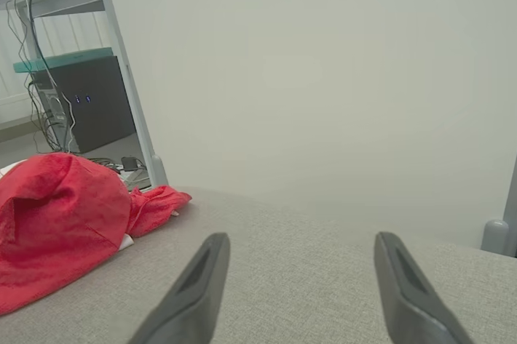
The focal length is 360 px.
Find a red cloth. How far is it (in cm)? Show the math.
Position in the image: (60, 209)
Endpoints: (5, 175), (74, 280)
Span in pixels = sqrt((74 - 5)^2 + (280 - 175)^2) = 126 px
Actual span ≈ 11.7 cm
Depth = focal length * actual span / span in pixels = 360 * 11.7 / 126 = 33.4 cm
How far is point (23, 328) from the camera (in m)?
0.315
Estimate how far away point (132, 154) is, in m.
2.002
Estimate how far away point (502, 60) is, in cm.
53.2
